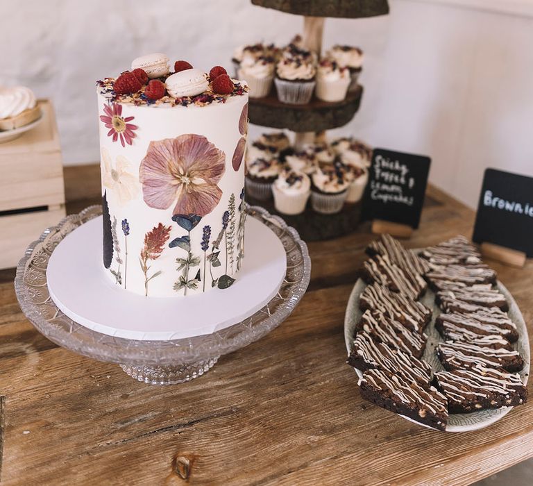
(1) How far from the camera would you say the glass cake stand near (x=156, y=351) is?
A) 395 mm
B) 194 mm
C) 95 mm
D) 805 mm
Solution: D) 805 mm
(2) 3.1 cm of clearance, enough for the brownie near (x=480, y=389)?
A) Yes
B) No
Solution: B) No
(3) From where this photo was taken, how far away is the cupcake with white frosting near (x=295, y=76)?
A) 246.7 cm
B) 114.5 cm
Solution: B) 114.5 cm
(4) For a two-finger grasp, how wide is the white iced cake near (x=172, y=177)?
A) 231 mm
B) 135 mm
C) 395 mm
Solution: B) 135 mm
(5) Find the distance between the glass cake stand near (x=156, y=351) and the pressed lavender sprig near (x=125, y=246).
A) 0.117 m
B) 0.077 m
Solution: A) 0.117 m
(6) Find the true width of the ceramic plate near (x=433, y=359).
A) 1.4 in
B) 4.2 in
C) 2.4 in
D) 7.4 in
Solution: D) 7.4 in
